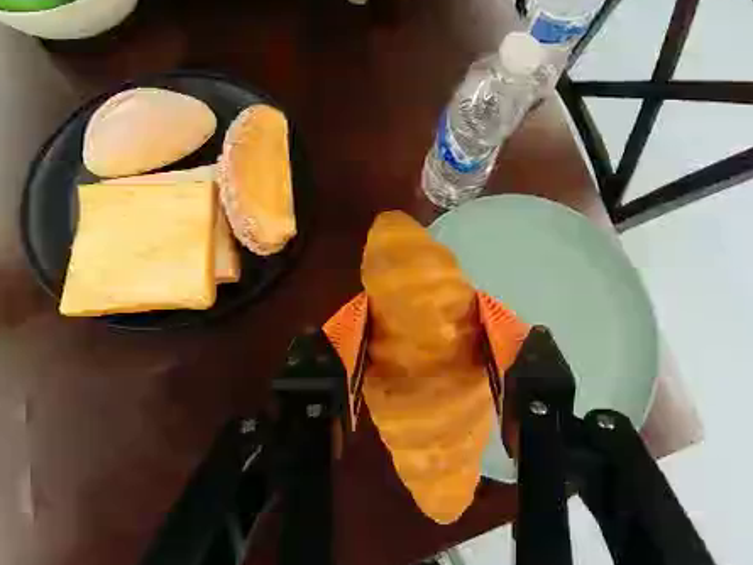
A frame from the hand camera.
How wide does the pale bun measure? 7.2 centimetres
Could you figure out which of the black plate located at (x=44, y=207) and the croissant is farther away? The black plate
Which object, the green plate located at (x=577, y=300) or the square yellow slice, has more distance to the camera? The green plate
